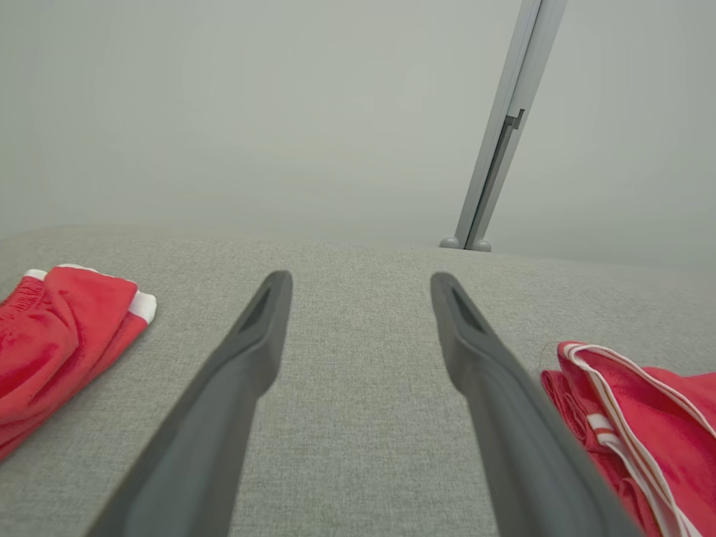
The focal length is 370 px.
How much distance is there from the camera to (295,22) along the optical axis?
0.546m

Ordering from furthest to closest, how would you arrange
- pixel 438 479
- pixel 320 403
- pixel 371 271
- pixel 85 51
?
pixel 85 51 → pixel 371 271 → pixel 320 403 → pixel 438 479

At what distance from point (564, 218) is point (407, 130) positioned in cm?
37.4

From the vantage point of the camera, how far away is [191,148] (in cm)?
64.8

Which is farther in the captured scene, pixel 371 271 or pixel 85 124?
pixel 85 124

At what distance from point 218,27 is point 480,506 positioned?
0.668 meters

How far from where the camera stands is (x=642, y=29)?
547 millimetres

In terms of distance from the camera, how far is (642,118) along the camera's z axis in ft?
2.031

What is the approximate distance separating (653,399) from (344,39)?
1.943ft

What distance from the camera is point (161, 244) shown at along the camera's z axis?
38.3cm

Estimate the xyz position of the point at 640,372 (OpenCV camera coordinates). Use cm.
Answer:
(17.6, 6.5, 22.0)

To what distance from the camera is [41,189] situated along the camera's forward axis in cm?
68.6

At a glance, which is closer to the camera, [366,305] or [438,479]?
[438,479]

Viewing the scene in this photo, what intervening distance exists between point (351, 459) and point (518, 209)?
651mm

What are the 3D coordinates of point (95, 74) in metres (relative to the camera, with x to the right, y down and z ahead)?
(-0.422, -0.312, 0.580)

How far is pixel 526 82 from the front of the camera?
0.594m

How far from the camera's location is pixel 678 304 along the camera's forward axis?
382mm

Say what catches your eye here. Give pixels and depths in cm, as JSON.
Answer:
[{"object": "jersey", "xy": [702, 439], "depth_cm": 19.9}]
